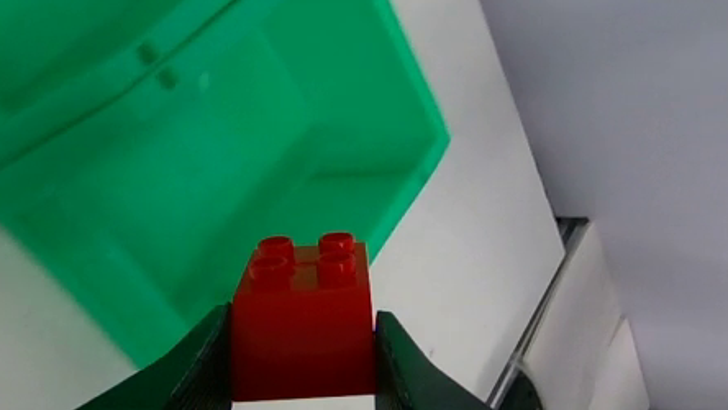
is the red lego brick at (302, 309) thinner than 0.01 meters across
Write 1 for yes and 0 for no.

0

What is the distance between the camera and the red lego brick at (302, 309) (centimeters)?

13.8 centimeters

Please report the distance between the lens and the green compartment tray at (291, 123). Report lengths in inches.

13.6 inches

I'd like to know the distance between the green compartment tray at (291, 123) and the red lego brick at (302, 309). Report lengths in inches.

8.8 inches

